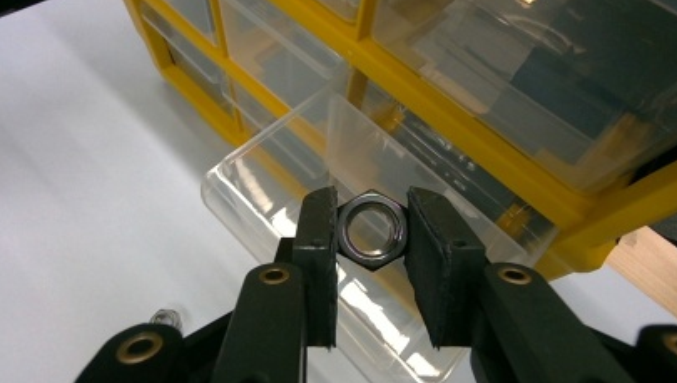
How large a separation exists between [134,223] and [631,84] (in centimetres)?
36.2

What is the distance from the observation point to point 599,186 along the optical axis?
0.424ft

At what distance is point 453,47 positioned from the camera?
0.139 m

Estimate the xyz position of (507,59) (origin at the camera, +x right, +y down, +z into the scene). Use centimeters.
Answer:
(5.9, -4.6, 12.7)

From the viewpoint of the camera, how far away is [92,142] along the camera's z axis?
0.369 m

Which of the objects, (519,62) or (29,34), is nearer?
(519,62)

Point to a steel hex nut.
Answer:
(368, 229)

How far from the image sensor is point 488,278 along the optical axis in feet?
0.227

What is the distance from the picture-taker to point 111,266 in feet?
1.031

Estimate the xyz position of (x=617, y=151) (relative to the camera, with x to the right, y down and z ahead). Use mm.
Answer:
(91, -13, 118)

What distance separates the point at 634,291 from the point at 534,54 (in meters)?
0.356

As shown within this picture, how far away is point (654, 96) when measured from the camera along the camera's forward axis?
102mm

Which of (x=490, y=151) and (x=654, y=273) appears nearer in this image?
(x=490, y=151)

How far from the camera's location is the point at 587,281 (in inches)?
13.90

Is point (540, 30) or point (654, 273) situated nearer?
point (540, 30)

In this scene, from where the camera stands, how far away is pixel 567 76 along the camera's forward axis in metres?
0.116

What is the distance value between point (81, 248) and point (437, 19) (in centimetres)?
34.1

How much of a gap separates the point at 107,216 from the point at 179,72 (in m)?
0.167
